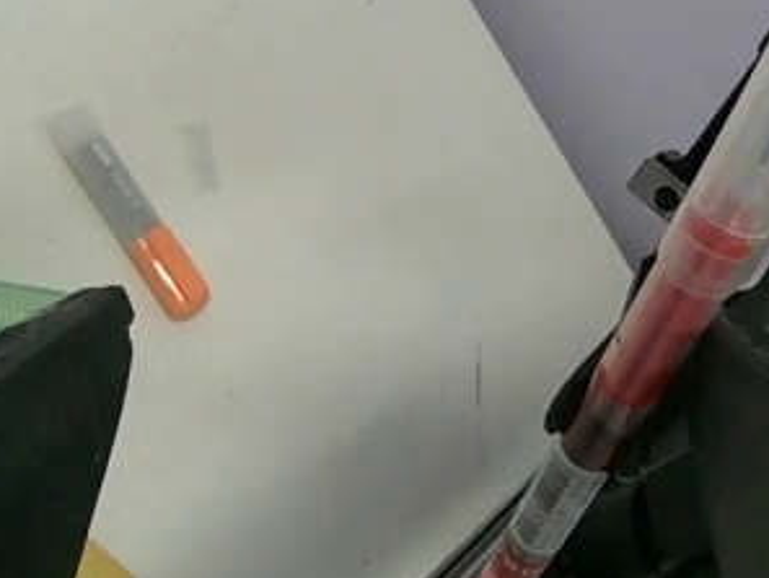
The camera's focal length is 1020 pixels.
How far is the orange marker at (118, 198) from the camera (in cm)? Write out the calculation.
True span: about 12.0 cm
Edge pixels: (60, 115), (197, 313)
Span in the image = sqrt((197 - 60)^2 + (313 - 115)^2) = 241 px
Depth = focal length * true span / span in the image = 1020 * 12.0 / 241 = 50.8 cm
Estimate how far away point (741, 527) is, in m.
0.120
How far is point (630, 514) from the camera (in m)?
0.568
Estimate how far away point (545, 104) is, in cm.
86.5
